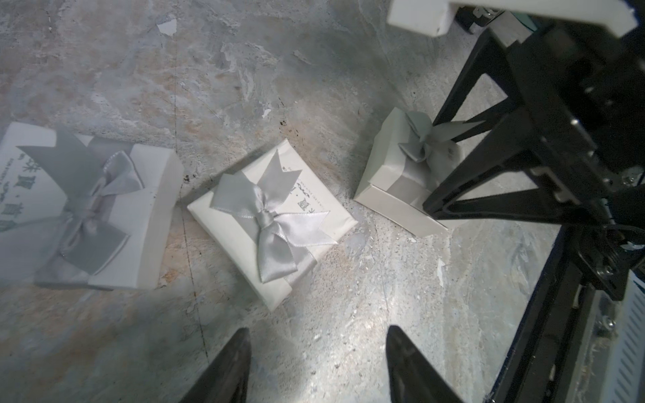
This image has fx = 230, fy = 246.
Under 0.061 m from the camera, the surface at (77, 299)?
No
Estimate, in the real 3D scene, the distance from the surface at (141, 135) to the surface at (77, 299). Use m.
0.104 m
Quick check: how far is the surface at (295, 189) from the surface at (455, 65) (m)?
0.309 m
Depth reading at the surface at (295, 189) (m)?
0.142 m
